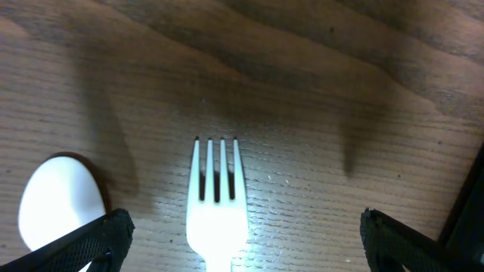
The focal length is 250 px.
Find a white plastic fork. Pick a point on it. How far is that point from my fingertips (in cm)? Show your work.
Where the fingertips would meet: pixel (241, 223), depth: about 9.5 cm
White plastic fork: pixel (217, 223), depth: about 10.4 cm
Forward = object depth - fingertip depth = 10.4 - 9.5 = 0.9 cm
Right of the fingertips: about -1.0 cm
Down from the fingertips: about 0.3 cm
Distance = sqrt(forward^2 + right^2 + down^2) = sqrt(0.9^2 + (-1.0)^2 + 0.3^2) = 1.4 cm
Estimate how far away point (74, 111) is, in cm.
9.3
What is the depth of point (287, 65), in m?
0.09
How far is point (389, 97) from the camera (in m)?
0.10
